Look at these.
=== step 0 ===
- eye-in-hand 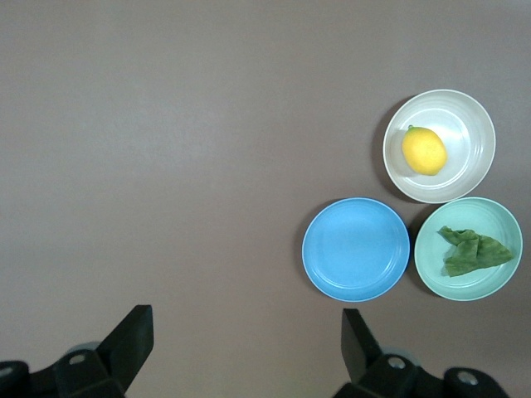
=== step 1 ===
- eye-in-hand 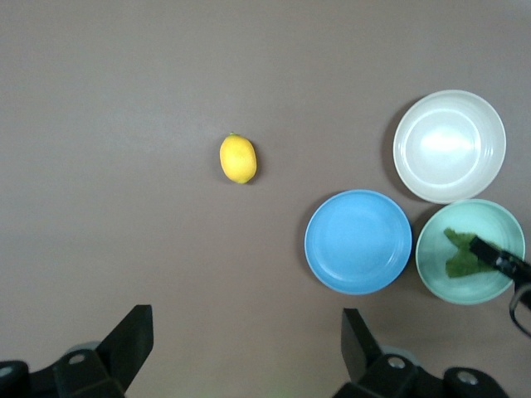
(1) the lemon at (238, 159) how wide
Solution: 6.3 centimeters
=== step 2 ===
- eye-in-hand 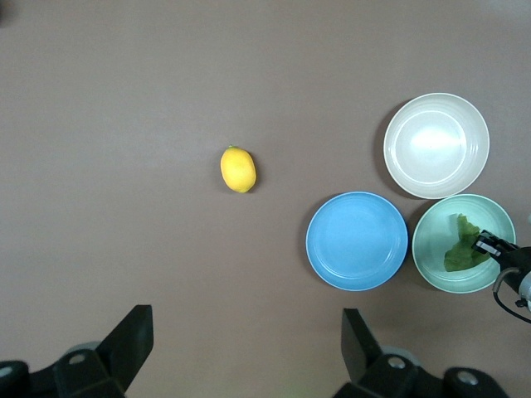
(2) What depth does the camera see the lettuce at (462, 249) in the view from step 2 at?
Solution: 62.4 centimeters
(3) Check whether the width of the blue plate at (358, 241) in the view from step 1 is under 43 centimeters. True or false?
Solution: true
